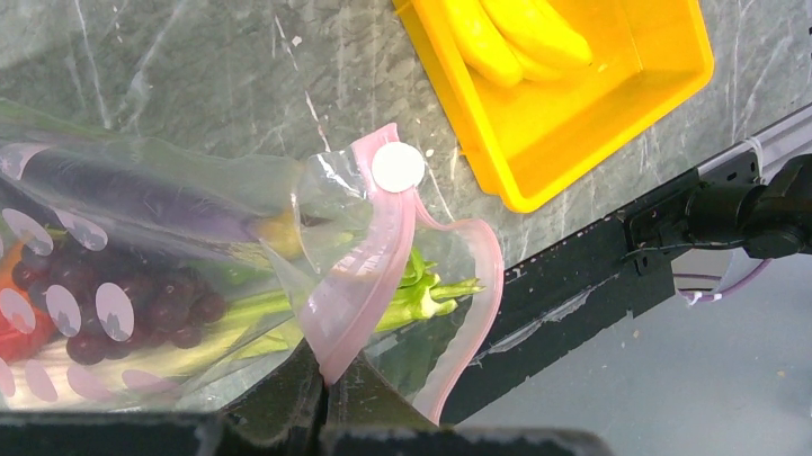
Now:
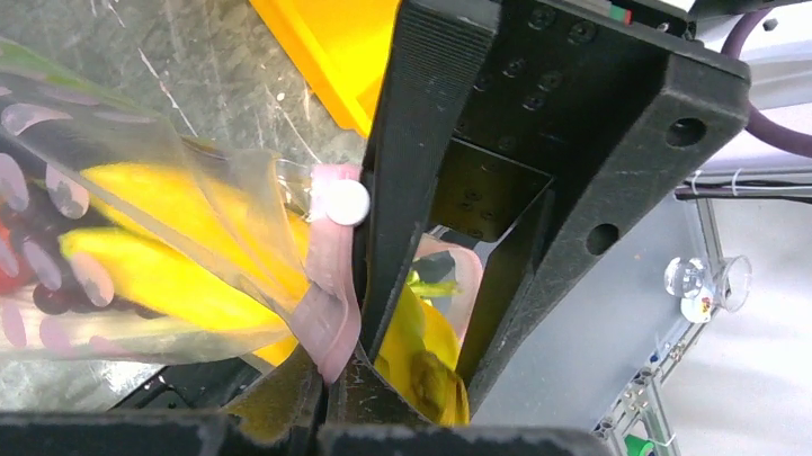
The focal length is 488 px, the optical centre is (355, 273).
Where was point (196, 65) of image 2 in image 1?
[355, 113]
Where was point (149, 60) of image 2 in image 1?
[313, 103]
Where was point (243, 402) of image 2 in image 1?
on the gripper
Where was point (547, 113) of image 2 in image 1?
moved
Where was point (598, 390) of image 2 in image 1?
out of view
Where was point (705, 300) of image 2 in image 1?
out of view
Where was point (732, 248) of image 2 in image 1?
out of view
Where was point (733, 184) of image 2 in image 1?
out of view
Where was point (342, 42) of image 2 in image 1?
[501, 105]
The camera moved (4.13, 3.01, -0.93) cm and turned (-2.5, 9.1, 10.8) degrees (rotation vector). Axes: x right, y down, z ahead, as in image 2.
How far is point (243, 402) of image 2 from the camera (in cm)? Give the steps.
In image 1: it moves with the camera, so can't triangulate
Estimated depth ~ 8.6 cm
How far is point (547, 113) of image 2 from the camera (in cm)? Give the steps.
In image 1: it moved, so can't triangulate
Estimated depth ~ 13.3 cm
